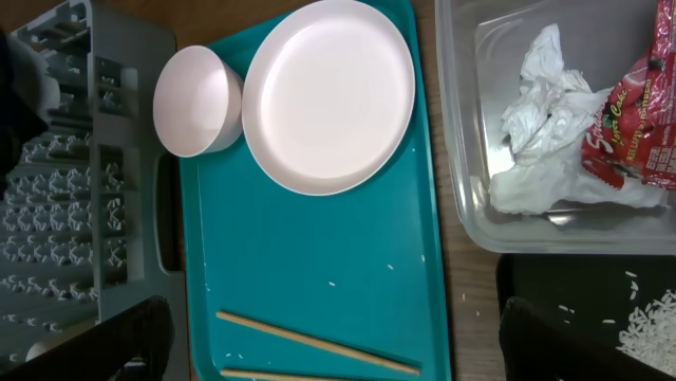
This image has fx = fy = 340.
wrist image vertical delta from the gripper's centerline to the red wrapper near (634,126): Up: 2.0 centimetres.
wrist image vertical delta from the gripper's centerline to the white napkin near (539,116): Up: 2.4 centimetres.
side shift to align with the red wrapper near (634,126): Right: 18.2 centimetres.
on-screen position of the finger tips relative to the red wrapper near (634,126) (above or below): Below.
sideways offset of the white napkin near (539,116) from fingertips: Right: 12.5 centimetres.
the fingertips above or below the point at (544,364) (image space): Above.
